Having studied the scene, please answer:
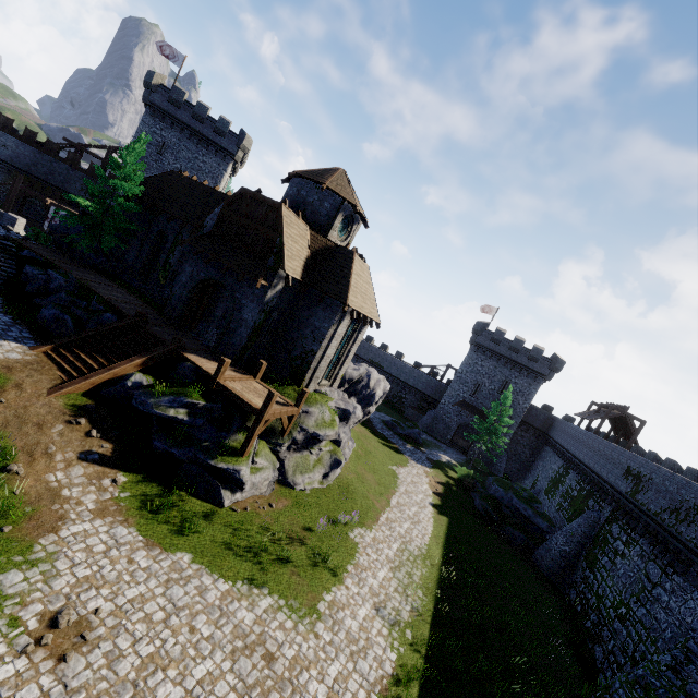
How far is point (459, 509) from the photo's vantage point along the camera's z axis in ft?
90.9

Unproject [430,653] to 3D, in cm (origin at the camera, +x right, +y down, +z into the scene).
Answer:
(296, 1111, 1272)

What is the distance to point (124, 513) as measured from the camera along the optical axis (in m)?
11.9

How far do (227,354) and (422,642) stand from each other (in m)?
15.5

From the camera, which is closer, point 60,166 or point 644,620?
point 644,620

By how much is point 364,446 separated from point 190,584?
1884 cm

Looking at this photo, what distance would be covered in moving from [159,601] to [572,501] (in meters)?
31.6

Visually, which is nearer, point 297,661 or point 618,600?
point 297,661

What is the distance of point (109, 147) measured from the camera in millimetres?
40719

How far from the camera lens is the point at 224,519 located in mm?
13875

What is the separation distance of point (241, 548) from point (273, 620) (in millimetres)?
2835

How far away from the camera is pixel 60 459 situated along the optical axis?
11977mm

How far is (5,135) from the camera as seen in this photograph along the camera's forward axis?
3600 centimetres

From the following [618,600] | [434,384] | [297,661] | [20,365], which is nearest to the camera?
[297,661]

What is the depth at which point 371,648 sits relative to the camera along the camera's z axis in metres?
11.7

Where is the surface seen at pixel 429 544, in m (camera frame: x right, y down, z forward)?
(4.61, 11.26, 20.08)

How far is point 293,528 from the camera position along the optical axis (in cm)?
1545

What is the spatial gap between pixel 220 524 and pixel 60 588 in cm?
531

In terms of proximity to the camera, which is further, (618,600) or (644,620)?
(618,600)

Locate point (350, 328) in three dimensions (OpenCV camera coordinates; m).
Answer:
(0.11, -1.37, 23.75)

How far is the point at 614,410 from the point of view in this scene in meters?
35.2

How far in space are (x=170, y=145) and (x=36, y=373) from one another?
120 ft

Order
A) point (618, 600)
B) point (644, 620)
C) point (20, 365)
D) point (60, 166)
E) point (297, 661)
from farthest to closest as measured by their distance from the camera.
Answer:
point (60, 166) → point (618, 600) → point (644, 620) → point (20, 365) → point (297, 661)
